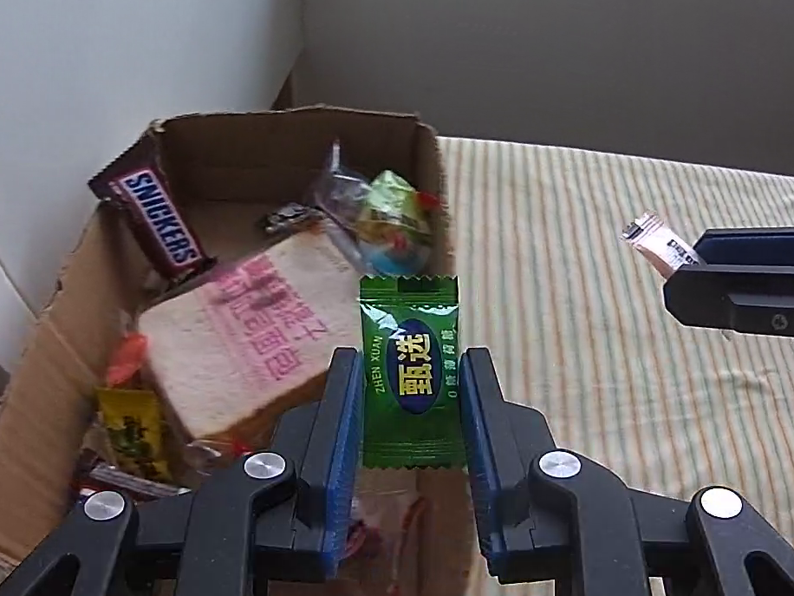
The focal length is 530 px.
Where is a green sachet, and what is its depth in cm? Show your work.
Pixel: (409, 313)
Edges: (410, 277), (413, 466)
Apparent size = √((413 − 410)² + (466 − 277)²) = 189 px
Physical size ≈ 4.3 cm
Depth = focal length × physical size ÷ apparent size = 530 × 4.3 ÷ 189 = 12.1 cm
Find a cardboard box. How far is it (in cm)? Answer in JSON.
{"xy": [231, 168], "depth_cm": 30.8}
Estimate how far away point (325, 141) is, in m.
0.300
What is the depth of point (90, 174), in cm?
27.4
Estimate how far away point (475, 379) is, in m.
0.103
